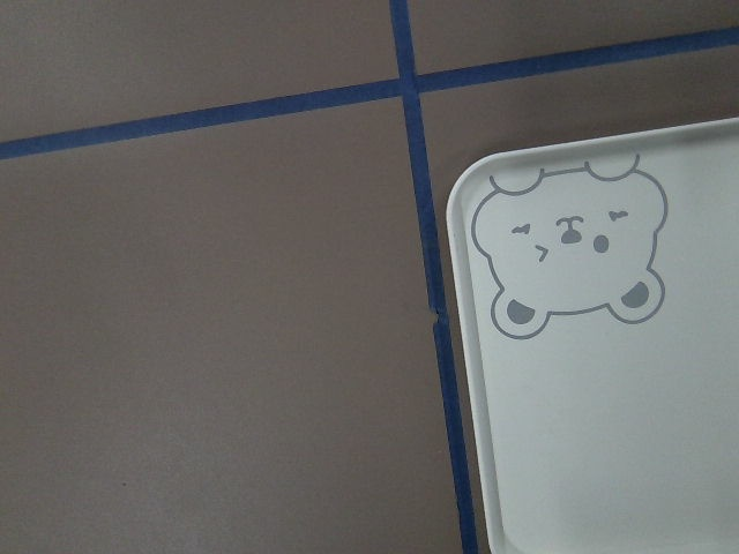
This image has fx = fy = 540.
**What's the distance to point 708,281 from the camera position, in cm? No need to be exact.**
31 cm

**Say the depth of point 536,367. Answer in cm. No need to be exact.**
32 cm

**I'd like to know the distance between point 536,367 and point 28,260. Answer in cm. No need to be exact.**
32 cm

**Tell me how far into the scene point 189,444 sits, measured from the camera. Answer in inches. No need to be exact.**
13 in

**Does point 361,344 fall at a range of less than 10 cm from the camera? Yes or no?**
no

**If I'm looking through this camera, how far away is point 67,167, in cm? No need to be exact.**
32 cm

